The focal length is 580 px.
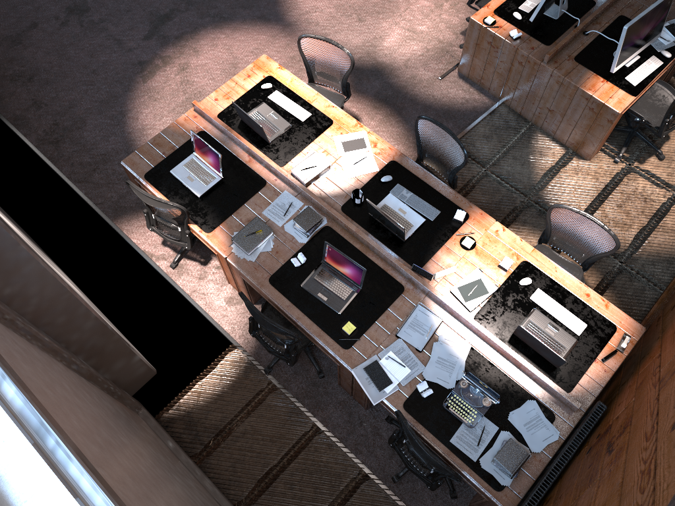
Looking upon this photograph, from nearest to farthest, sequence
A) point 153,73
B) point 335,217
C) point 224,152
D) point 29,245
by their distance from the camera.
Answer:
point 29,245
point 335,217
point 224,152
point 153,73

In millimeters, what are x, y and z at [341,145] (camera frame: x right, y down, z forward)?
(38, -946, 5132)

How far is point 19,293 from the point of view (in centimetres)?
301

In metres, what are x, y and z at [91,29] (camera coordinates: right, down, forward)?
(-2.87, -2.61, 6.83)

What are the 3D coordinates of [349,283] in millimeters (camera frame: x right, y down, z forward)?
(94, 236, 4505)

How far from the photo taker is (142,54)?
6.65 meters

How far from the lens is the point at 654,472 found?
2472mm

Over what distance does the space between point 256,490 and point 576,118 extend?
447 cm

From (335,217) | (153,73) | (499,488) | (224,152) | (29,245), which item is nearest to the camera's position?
(29,245)

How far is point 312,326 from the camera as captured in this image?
14.4 ft

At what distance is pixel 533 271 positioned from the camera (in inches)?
180

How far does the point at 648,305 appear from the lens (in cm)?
523

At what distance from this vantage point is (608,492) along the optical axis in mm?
2790

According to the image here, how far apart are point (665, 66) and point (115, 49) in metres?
5.78

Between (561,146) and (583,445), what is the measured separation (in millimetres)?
3231

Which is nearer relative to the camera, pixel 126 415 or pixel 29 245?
pixel 29 245

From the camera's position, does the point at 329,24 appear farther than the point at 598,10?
Yes

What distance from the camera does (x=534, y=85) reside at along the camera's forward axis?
5813 mm

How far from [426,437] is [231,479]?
5.37ft

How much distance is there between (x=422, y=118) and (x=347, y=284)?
5.10ft

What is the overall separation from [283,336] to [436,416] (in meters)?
1.24

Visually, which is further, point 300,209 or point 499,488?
point 300,209

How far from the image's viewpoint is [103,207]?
5.73 m
